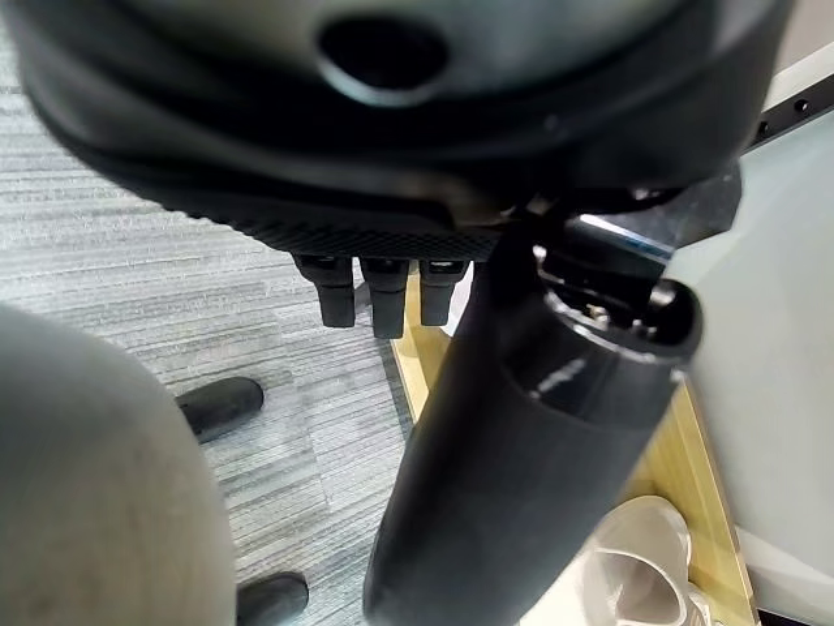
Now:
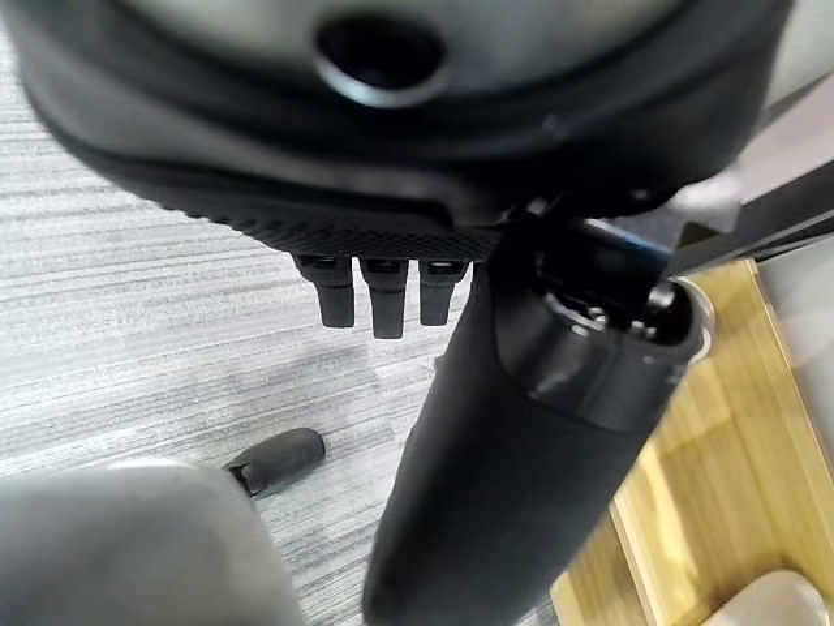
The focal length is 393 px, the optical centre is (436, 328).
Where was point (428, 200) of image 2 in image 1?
on the gripper
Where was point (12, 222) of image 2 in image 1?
out of view
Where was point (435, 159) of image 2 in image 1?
on the gripper
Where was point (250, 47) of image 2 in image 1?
on the gripper
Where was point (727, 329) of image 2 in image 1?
hidden
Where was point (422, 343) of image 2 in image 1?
hidden
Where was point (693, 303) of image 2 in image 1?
on the gripper
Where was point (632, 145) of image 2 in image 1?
on the gripper
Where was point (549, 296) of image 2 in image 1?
on the gripper
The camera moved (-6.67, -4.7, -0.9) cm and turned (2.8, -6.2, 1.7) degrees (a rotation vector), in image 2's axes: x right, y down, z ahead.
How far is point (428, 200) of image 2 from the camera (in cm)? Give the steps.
Match in image 1: it moves with the camera, so can't triangulate
Depth by eye: about 5.6 cm
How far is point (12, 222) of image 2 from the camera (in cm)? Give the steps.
Match in image 1: out of view, so can't triangulate
Depth by eye: about 47.4 cm
